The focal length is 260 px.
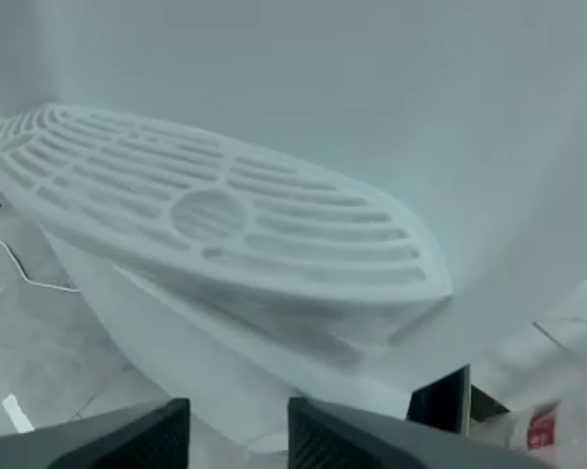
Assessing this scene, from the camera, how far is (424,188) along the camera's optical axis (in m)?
0.075

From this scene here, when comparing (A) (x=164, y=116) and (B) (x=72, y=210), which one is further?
(A) (x=164, y=116)

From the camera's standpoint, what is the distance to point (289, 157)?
86 millimetres

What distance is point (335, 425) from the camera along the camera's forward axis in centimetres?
7.2

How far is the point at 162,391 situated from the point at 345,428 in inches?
17.61

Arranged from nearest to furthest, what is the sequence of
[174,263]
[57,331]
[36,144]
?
[174,263] < [36,144] < [57,331]

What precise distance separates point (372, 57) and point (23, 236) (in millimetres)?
937

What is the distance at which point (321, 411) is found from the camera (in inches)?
3.31

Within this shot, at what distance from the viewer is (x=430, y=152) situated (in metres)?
0.070

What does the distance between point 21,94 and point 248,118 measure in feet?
0.484

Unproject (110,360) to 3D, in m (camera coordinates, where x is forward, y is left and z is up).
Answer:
(0.374, 0.347, -0.241)

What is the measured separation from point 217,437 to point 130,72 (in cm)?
48.9

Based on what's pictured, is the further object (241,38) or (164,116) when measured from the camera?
(164,116)

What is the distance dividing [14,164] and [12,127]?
0.176ft

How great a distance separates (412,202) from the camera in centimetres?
7.8

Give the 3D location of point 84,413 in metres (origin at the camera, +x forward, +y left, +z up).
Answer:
(0.290, 0.359, -0.316)

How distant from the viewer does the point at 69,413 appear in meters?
0.276

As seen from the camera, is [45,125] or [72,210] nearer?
[72,210]

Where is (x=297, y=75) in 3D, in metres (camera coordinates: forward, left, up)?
(0.073, -0.003, 0.047)

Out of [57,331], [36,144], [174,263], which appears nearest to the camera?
[174,263]

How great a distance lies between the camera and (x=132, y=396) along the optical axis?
1.127ft

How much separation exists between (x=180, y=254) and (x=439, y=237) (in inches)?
2.89

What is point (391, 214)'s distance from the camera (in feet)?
0.260
